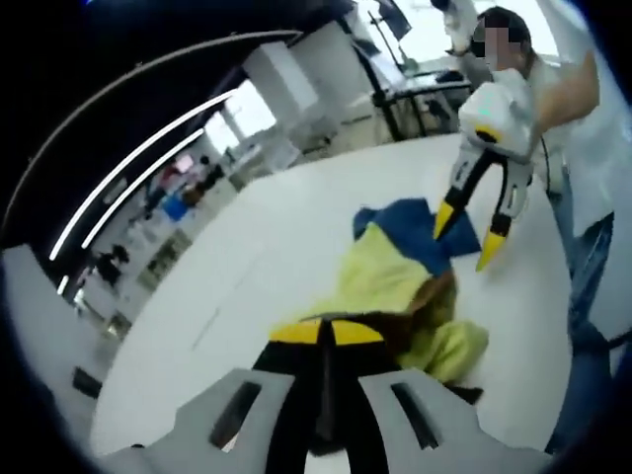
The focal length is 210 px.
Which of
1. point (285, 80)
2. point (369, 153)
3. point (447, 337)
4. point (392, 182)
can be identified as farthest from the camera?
point (285, 80)

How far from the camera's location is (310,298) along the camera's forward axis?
30.2 centimetres

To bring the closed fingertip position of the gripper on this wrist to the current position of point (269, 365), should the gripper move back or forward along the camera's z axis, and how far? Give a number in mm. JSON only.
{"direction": "back", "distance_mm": 61}

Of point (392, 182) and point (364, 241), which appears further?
point (392, 182)

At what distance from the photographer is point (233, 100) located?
4.96 metres

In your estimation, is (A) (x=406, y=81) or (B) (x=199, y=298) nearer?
(B) (x=199, y=298)

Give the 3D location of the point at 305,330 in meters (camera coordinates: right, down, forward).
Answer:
(-0.009, 0.046, 0.091)

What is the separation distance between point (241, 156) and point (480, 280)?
3.71 meters

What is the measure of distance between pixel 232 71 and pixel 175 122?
189.0 cm

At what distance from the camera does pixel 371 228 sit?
0.29 metres

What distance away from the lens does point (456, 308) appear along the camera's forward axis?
186mm

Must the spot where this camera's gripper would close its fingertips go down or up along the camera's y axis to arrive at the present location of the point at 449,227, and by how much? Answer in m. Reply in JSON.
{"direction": "up", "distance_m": 0.056}

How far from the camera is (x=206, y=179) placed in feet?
7.12

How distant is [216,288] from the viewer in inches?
17.76

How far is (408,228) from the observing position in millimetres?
273

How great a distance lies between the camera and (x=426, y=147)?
0.47 m

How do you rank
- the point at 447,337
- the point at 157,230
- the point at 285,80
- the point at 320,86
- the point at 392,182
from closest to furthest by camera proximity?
the point at 447,337 → the point at 392,182 → the point at 157,230 → the point at 285,80 → the point at 320,86

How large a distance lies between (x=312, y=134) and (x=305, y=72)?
247.2cm

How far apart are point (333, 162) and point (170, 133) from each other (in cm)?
689.7

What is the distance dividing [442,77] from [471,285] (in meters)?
0.58

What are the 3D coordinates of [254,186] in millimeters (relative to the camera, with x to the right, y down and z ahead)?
(-359, -235, 1015)

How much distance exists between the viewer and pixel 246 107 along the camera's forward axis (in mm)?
5060

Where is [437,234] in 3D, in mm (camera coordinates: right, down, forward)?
(137, 3, 229)

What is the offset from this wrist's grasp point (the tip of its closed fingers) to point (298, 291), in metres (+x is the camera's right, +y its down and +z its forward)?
(-0.039, 0.045, 0.201)

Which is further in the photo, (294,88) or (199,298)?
(294,88)

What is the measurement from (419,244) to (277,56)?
448.3cm

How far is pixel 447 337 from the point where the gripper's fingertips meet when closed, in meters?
0.12
